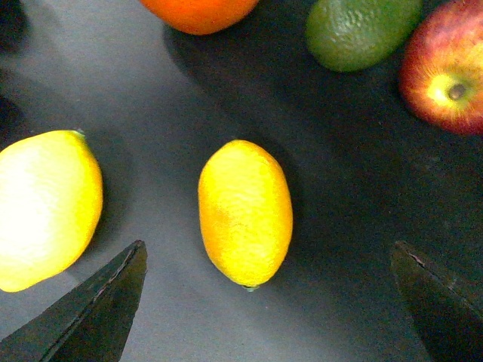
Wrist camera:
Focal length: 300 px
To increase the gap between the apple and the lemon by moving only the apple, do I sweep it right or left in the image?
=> right
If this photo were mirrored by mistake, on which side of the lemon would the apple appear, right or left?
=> left
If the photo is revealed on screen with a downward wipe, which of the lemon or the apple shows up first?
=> the apple
